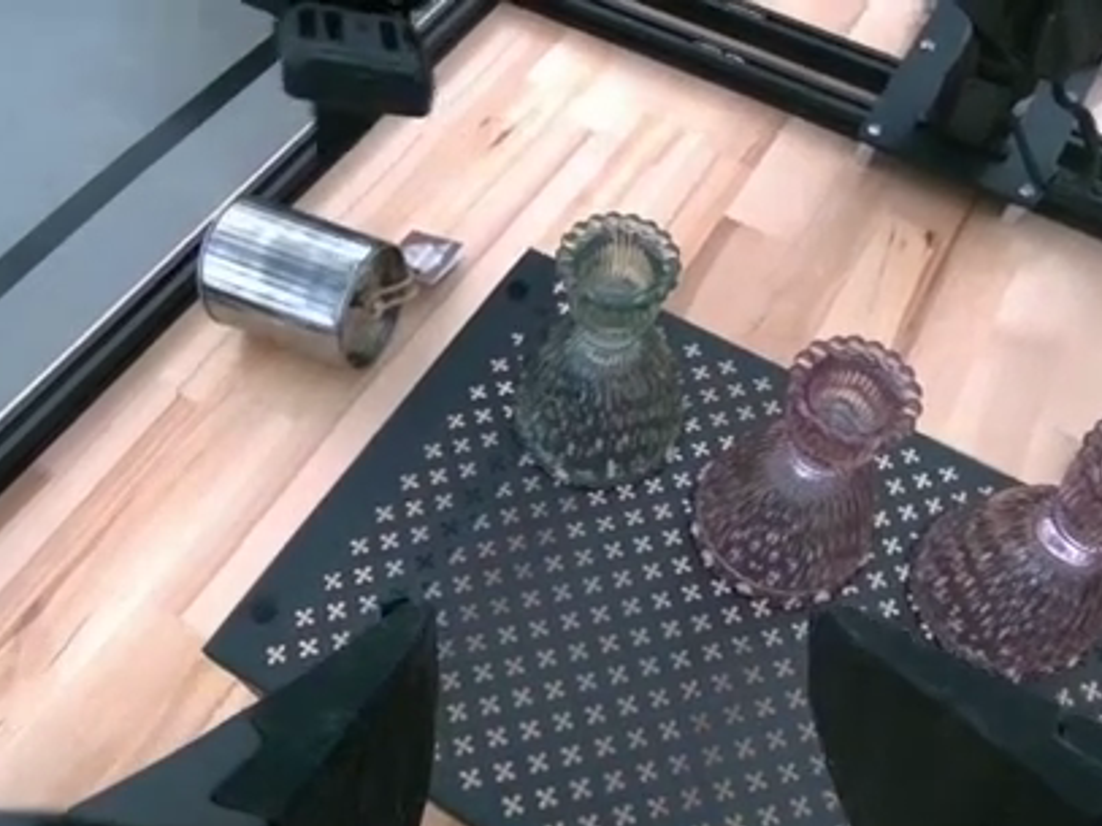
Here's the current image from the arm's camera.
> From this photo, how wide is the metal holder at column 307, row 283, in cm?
7.1 centimeters
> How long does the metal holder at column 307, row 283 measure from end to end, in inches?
4.4 inches
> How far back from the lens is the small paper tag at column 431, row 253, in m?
0.559 meters
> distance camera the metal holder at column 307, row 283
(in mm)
471 millimeters
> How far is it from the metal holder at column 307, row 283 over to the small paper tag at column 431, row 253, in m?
0.111 meters
